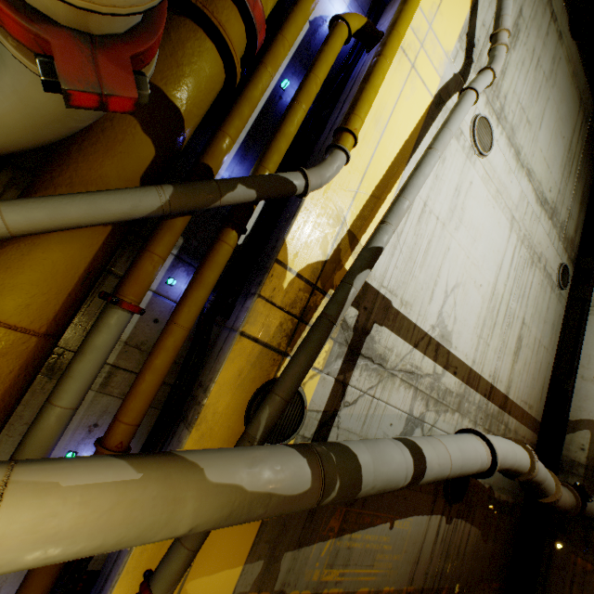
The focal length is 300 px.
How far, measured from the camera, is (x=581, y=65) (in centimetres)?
927

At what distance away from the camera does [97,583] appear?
115 inches

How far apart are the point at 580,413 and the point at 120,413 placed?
10.8 meters

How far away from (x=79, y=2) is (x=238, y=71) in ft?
8.53

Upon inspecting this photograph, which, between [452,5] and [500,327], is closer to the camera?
[452,5]

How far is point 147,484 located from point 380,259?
3.88 meters

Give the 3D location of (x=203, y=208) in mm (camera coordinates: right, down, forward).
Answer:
(-853, -810, 2715)

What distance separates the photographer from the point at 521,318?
7.36m

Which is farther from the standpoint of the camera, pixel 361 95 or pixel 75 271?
pixel 361 95

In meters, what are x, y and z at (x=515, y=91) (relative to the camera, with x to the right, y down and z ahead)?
(5.01, -4.72, 6.81)

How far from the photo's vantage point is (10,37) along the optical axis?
1.17 metres

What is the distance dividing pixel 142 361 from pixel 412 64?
5863 millimetres

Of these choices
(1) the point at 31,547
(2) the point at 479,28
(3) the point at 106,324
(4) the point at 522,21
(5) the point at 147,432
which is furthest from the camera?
(4) the point at 522,21

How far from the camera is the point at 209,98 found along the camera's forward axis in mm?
2969

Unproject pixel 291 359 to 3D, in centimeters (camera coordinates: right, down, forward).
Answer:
(-6, 69, 326)

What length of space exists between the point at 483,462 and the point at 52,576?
15.5 feet

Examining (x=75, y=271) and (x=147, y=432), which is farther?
(x=147, y=432)

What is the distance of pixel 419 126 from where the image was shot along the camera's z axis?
4.92 metres

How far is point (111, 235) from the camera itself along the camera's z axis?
2.48 metres

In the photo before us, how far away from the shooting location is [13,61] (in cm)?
136

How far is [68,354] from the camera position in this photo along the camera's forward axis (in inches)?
111

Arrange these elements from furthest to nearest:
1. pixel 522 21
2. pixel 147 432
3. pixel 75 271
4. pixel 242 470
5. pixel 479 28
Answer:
pixel 522 21 → pixel 479 28 → pixel 147 432 → pixel 75 271 → pixel 242 470

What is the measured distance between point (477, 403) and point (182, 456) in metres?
6.37
